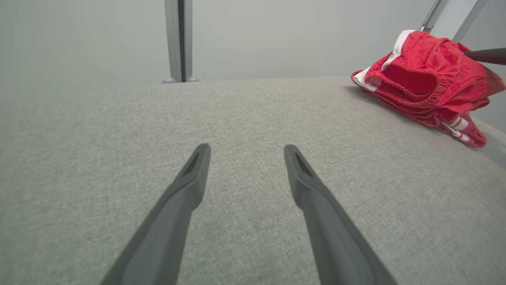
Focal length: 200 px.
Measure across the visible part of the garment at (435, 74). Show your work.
Physical size: about 13.2 cm
Endpoints: (413, 119), (452, 41)
Apparent size = sqrt((452 - 413)^2 + (119 - 41)^2) = 87 px
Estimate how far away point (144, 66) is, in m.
0.54
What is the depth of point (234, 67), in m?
0.66
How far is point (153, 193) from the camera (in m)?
0.14
